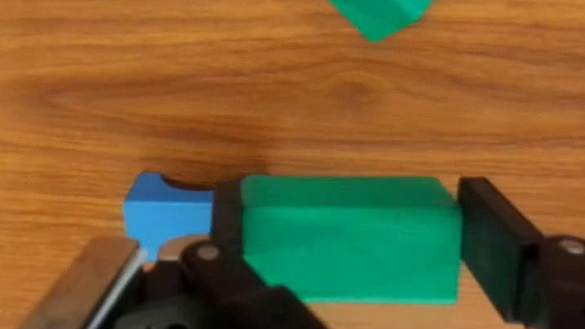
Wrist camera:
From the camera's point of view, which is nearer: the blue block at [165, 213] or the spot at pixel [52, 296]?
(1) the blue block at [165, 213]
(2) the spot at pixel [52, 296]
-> 2
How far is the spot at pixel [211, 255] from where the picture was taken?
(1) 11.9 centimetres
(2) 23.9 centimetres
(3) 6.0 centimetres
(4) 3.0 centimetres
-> 1
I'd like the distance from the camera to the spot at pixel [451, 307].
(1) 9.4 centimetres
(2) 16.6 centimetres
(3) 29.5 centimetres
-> 3
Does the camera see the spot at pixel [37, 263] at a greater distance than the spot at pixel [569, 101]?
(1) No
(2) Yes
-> 2
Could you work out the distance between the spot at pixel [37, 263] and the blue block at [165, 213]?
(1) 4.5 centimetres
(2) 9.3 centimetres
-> 2
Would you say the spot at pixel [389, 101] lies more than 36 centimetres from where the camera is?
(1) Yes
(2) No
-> 2
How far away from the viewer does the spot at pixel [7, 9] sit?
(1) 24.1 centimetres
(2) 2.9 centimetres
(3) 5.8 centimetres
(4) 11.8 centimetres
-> 1
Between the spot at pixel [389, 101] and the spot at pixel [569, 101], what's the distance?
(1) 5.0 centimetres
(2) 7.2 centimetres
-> 2
